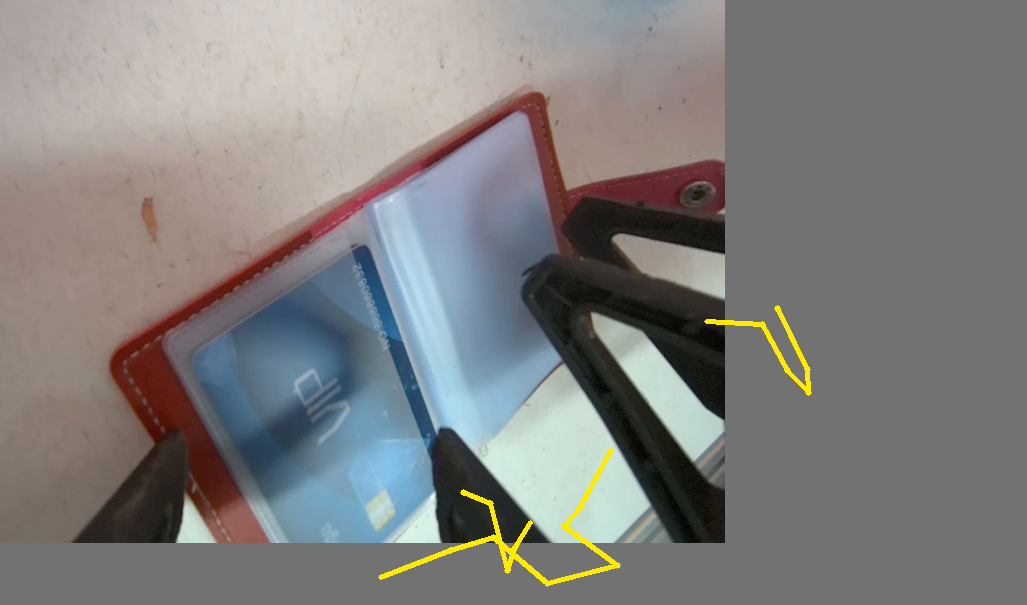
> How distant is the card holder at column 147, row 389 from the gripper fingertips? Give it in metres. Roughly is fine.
Close to 0.04 meters.
